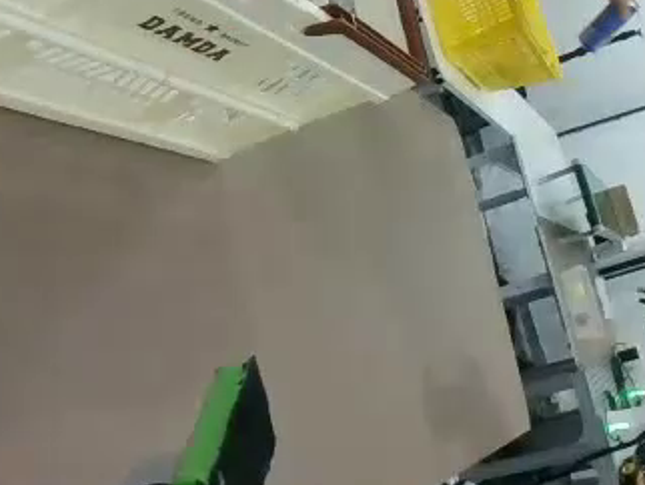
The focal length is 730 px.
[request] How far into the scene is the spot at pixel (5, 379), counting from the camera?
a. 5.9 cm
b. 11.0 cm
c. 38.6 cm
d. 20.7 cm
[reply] c. 38.6 cm
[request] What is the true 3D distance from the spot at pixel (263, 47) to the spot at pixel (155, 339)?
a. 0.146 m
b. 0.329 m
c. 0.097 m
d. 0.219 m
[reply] d. 0.219 m
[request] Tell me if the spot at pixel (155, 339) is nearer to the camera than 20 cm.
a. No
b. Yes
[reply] a. No
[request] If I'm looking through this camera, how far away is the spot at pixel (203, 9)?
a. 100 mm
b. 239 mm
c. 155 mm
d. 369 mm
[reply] d. 369 mm
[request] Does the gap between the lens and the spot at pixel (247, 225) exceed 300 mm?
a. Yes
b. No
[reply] a. Yes
